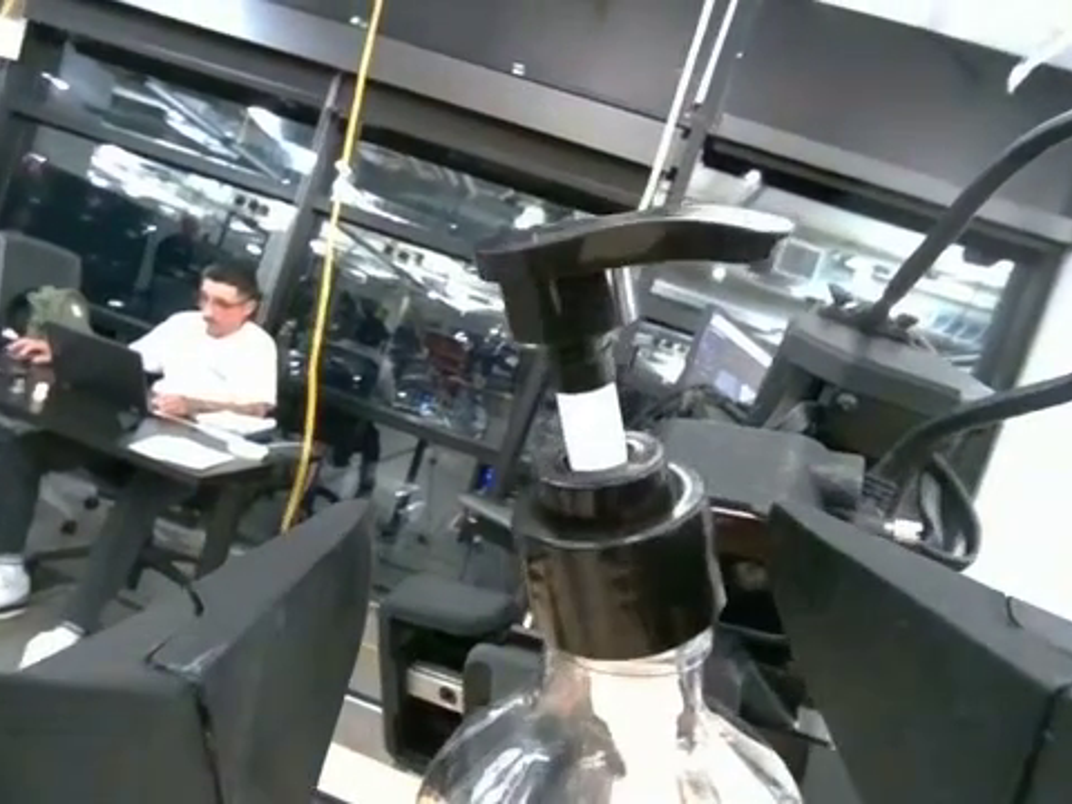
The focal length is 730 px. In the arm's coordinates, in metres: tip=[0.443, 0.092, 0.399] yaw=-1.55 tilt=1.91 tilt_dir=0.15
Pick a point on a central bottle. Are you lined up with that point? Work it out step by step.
Central bottle: at (613, 738)
Spot straight below the gripper: (560, 534)
Offset right in the picture ≈ 0.018 m
Offset up in the picture ≈ 0.002 m
Picture right, in the arm's axes = (cos(yaw), sin(yaw)) = (cos(-1.55), sin(-1.55)) = (0.021, -1.000)
Picture up, in the arm's axes = (-sin(yaw), cos(yaw)) = (1.000, 0.021)
Move = offset right × picture right + offset up × picture up = 0.018 × (0.021, -1.000) + 0.002 × (1.000, 0.021) = (0.002, -0.018) m
Target = tip + move = (0.443, 0.092) + (0.002, -0.018) = (0.445, 0.074) m
Distance to move = √(0.002² + (-0.018)²) = 0.018 m
Lined up (within 0.02 m)? 0.018 < 0.02, so yes
